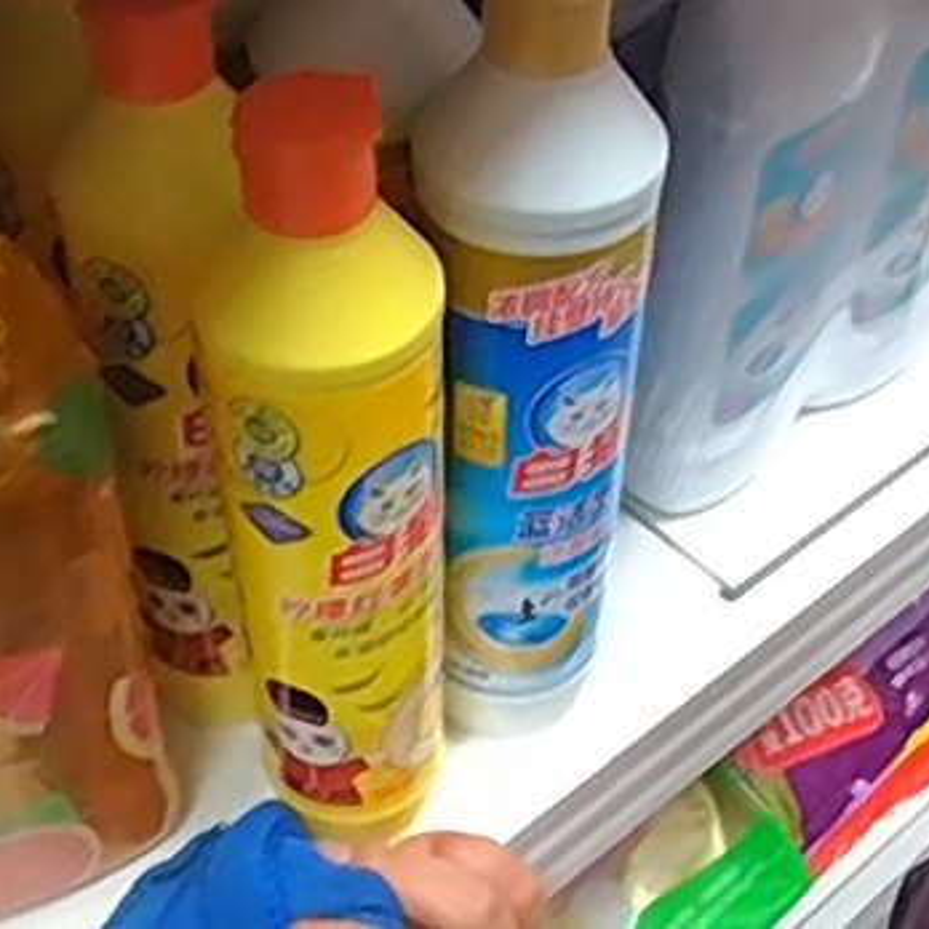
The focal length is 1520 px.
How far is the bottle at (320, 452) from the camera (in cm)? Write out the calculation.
Edge pixels: (330, 71), (320, 828)
True span ~ 18.3 cm
Span in the image = sqrt((330 - 320)**2 + (828 - 71)**2) = 757 px
Distance from the camera = focal length * true span / span in the image = 1520 * 18.3 / 757 = 36.7 cm
